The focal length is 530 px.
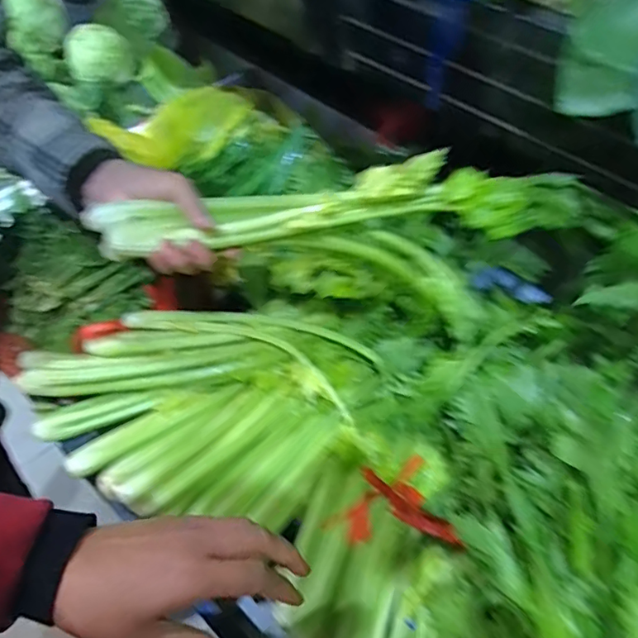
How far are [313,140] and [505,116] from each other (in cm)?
41.1

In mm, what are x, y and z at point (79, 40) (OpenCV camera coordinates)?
(-541, -630, 1189)

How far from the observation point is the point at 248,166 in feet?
2.82

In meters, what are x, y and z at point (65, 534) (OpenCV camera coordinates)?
(-0.153, 0.130, 0.318)

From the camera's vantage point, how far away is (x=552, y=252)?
2.103 feet

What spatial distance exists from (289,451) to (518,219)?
14.05 inches

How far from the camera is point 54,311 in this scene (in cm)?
67.9

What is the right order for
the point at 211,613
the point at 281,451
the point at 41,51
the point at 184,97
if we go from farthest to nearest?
1. the point at 41,51
2. the point at 184,97
3. the point at 281,451
4. the point at 211,613

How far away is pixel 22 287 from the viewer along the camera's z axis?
2.298ft

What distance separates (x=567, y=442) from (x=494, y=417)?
0.11 meters

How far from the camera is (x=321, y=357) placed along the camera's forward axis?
67.9 cm

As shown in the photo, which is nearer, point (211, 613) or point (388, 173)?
point (388, 173)

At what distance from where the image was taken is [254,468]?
60.1 centimetres

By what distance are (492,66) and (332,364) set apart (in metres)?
0.38

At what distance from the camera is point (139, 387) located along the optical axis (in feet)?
2.10

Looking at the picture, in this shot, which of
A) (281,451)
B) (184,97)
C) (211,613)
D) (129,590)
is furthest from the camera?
(184,97)

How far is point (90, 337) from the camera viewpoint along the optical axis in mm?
645

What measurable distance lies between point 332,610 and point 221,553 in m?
0.27

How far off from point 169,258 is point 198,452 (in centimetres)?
23.0

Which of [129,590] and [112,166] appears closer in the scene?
[129,590]

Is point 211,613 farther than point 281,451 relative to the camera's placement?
No

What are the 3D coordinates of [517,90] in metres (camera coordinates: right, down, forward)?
(0.178, -0.205, 0.472)

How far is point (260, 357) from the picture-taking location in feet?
2.17
